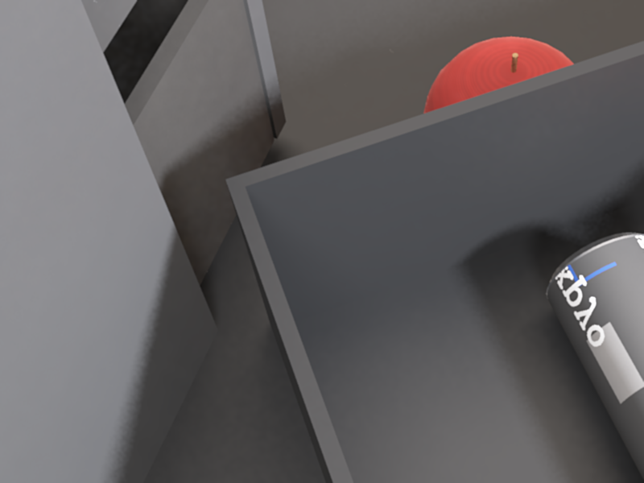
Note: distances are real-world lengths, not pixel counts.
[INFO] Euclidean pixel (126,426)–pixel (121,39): 0.190 m.
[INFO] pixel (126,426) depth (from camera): 0.404 m.
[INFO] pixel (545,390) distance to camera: 0.440 m.
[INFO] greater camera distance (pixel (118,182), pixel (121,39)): Pixel (121,39).
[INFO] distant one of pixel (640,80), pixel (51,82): Pixel (640,80).
